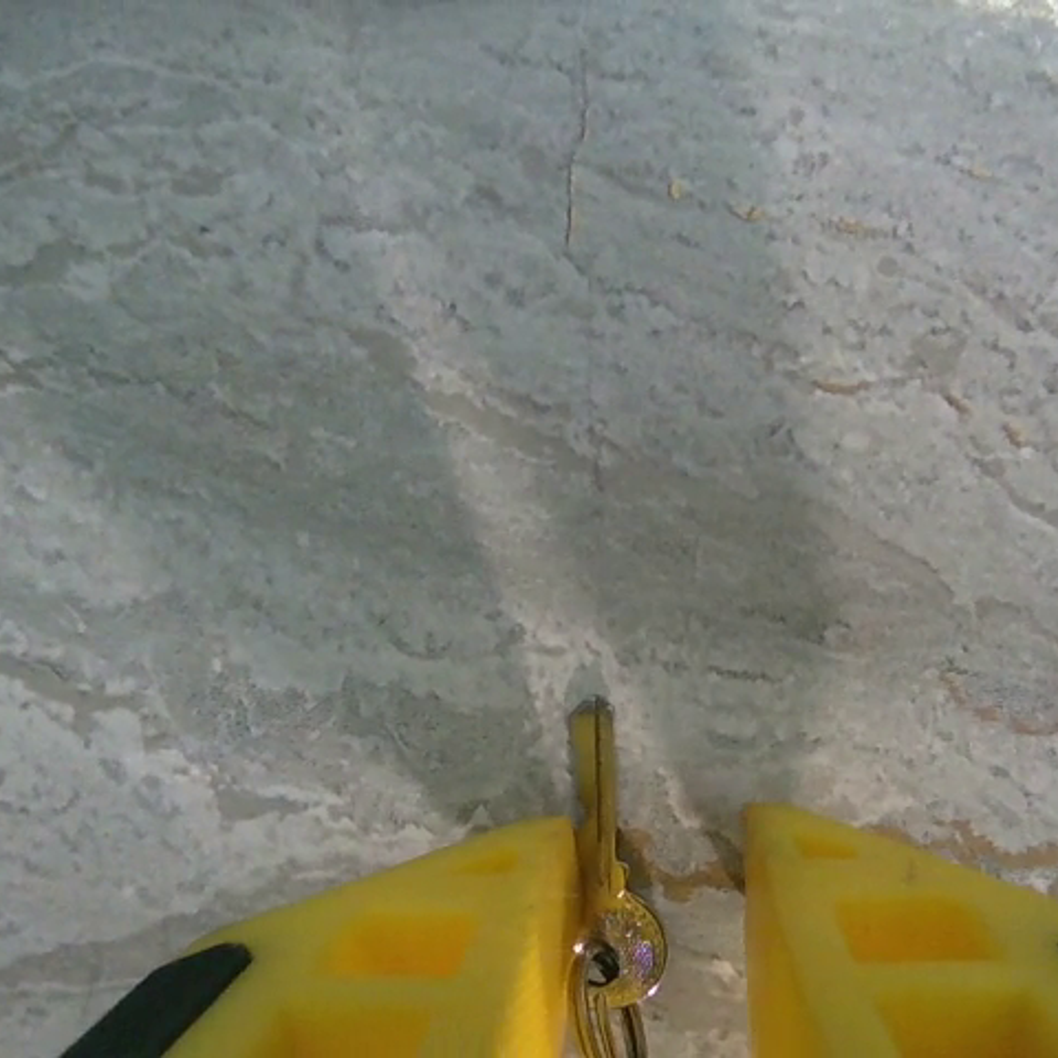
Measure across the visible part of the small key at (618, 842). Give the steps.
Physical size ≈ 3.2 cm
Edges: (610, 709), (629, 1006)
Size in the image = sqrt((629 - 610)^2 + (1006 - 709)^2) = 298 px
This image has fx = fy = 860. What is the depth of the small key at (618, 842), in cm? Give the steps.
Distance from the camera = focal length * physical size / size in the image = 860 * 3.2 / 298 = 9.2 cm
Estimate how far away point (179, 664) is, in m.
0.10
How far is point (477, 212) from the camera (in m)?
0.09
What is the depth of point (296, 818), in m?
0.10
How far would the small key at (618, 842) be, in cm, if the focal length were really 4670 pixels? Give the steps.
Distance from the camera = focal length * physical size / size in the image = 4670 * 3.2 / 298 = 50.1 cm
